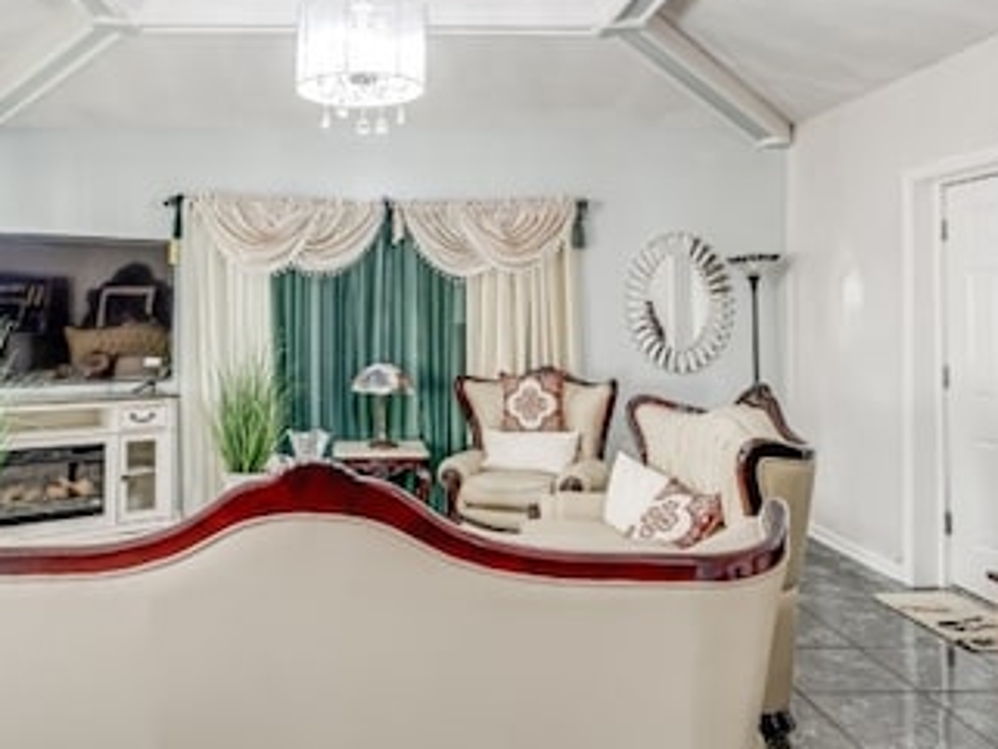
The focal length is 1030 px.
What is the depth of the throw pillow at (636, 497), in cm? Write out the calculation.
Edges: (645, 464), (610, 526)
Real size ≈ 26.6 cm
Apparent size = √((645 - 610)² + (526 - 464)²) = 71 px
Depth = focal length × real size / apparent size = 1030 × 26.6 / 71 = 385.9 cm
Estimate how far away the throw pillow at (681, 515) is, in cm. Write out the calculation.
Edges: (632, 525), (723, 525)
Real size ≈ 27.9 cm
Apparent size = 723 - 632 = 91 px
Depth = focal length × real size / apparent size = 1030 × 27.9 / 91 = 315.8 cm
